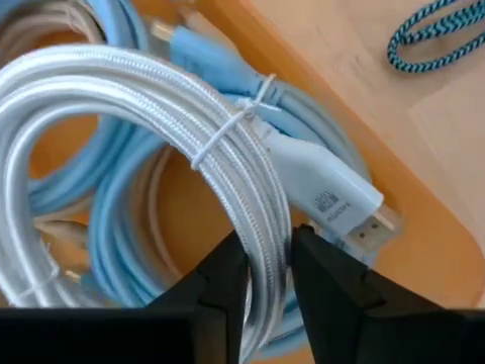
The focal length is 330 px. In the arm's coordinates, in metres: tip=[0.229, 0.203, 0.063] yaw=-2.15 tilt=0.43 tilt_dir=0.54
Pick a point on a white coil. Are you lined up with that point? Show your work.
White coil: pixel (163, 96)
Where the gripper would land: (267, 239)
Gap right in the image ~ -0.022 m
Gap up in the image ~ 0.045 m
Image right, in the arm's axes = (cos(yaw), sin(yaw)) = (cos(-2.15), sin(-2.15)) = (-0.547, -0.837)
Image up, in the arm's axes = (-sin(yaw), cos(yaw)) = (0.837, -0.547)
Move = gap right * image right + gap up * image up = -0.022 * (-0.547, -0.837) + 0.045 * (0.837, -0.547) = (0.050, -0.006) m
New position = tip + move = (0.229, 0.203) + (0.050, -0.006) = (0.279, 0.197) m
Length of the move = sqrt(0.050**2 + (-0.006)**2) = 0.050 m
Lined up (within 0.02 m)? 0.050 >= 0.02, so no
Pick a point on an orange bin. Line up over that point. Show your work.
Orange bin: pixel (189, 207)
Where the gripper would land: (267, 239)
Gap right in the image ~ -0.056 m
Gap up in the image ~ -0.006 m (measured in the arm's xy plane; from this camera angle, the point appears above the landing spot)
Image right, in the arm's axes = (cos(yaw), sin(yaw)) = (cos(-2.15), sin(-2.15)) = (-0.547, -0.837)
Image up, in the arm's axes = (-sin(yaw), cos(yaw)) = (0.837, -0.547)
Move = gap right * image right + gap up * image up = -0.056 * (-0.547, -0.837) + (-0.006) * (0.837, -0.547) = (0.026, 0.050) m
New position = tip + move = (0.229, 0.203) + (0.026, 0.050) = (0.255, 0.253) m
Length of the move = sqrt(0.026**2 + 0.050**2) = 0.056 m
Lined up before moving (within 0.02 m)? 0.056 >= 0.02, so no
